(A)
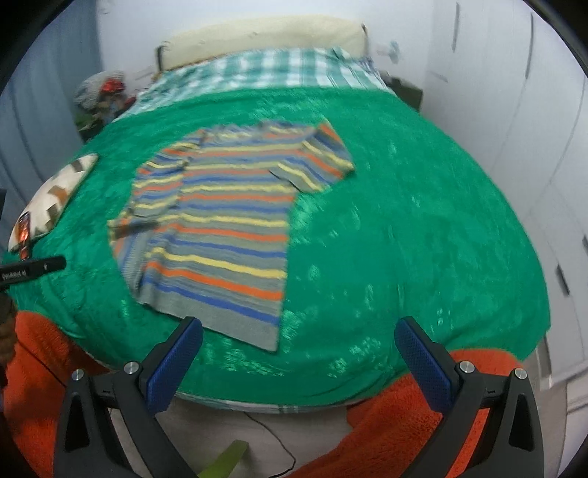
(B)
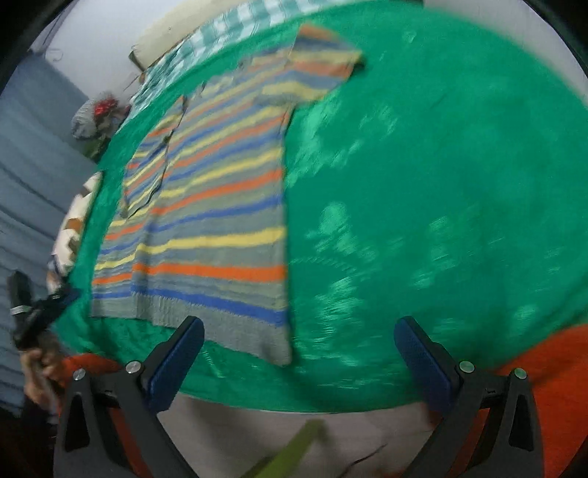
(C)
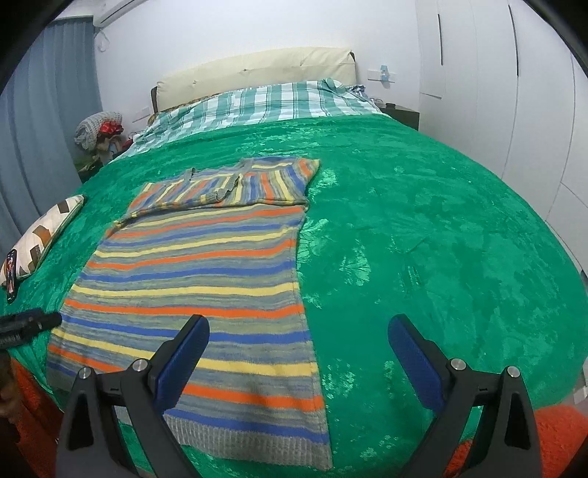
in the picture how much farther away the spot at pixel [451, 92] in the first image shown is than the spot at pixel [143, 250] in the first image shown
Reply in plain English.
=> Measured from the camera, the spot at pixel [451, 92] in the first image shown sits behind the spot at pixel [143, 250] in the first image shown by 80.1cm.
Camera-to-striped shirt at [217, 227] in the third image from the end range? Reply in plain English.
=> The depth of the striped shirt at [217, 227] in the third image from the end is 31.7cm.
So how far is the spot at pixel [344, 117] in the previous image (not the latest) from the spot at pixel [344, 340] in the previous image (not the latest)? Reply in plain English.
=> The Euclidean distance from the spot at pixel [344, 117] in the previous image (not the latest) to the spot at pixel [344, 340] in the previous image (not the latest) measures 18.3cm.
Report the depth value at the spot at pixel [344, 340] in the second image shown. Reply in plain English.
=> Along the camera's viewing axis, the spot at pixel [344, 340] in the second image shown is 12.7cm out.
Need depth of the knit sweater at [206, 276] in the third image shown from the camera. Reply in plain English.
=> In camera coordinates, the knit sweater at [206, 276] in the third image shown has a depth of 23.8cm.
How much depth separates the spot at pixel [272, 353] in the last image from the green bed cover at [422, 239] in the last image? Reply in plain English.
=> The distance from the camera to the green bed cover at [422, 239] in the last image exceeds that to the spot at pixel [272, 353] in the last image by 8.6cm.
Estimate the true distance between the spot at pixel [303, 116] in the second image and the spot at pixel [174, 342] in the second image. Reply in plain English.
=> The distance of the spot at pixel [303, 116] in the second image from the spot at pixel [174, 342] in the second image is about 21.8cm.
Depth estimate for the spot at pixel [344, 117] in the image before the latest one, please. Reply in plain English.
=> The distance between the lens and the spot at pixel [344, 117] in the image before the latest one is 17.7cm.
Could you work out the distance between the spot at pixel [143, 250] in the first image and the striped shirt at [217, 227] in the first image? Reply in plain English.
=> Measured point to point, the spot at pixel [143, 250] in the first image and the striped shirt at [217, 227] in the first image are 12.7cm apart.
